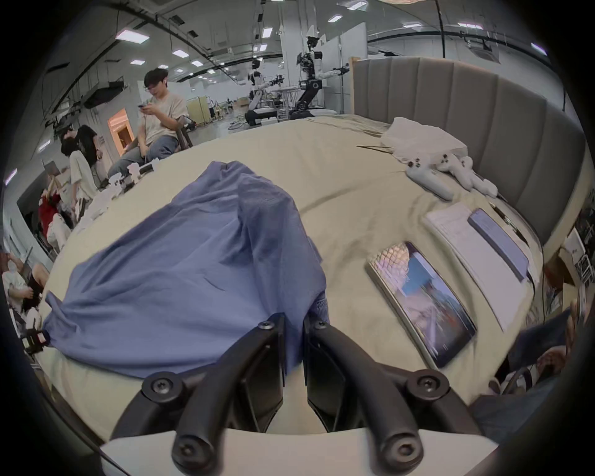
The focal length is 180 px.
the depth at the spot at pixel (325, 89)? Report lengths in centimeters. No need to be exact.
298
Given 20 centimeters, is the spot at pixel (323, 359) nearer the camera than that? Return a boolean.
True
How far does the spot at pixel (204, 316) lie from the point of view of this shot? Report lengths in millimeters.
146
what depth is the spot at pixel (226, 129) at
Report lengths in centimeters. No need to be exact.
366
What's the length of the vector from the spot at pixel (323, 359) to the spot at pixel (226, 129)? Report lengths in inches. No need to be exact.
193
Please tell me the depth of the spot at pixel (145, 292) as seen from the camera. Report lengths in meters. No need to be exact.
0.16
